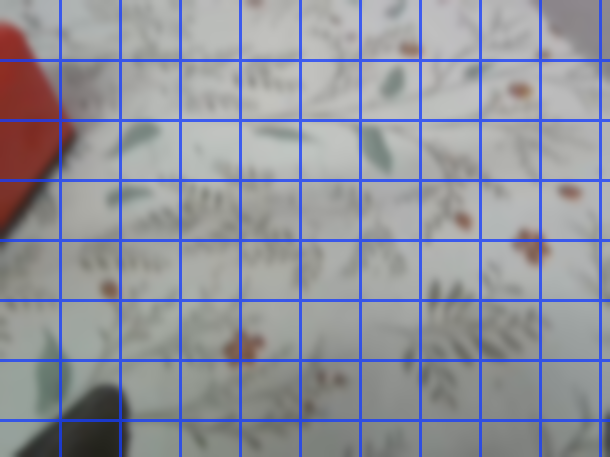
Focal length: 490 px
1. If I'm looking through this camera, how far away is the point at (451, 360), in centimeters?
19.3 cm
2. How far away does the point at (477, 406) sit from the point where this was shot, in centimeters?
18.3 cm
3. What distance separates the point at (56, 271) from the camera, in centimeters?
23.2 cm
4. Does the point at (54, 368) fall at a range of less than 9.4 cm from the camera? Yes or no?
no
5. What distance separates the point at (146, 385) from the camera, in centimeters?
20.1 cm
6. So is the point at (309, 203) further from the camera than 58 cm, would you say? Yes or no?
no
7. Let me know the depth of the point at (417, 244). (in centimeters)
22.3 cm
